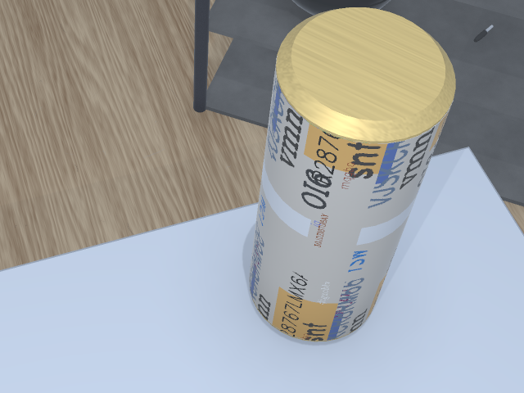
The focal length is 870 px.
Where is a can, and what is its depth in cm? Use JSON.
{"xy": [343, 164], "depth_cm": 24.9}
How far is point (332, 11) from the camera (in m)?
0.262
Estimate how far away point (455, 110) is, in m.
1.332
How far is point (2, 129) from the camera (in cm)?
125.5
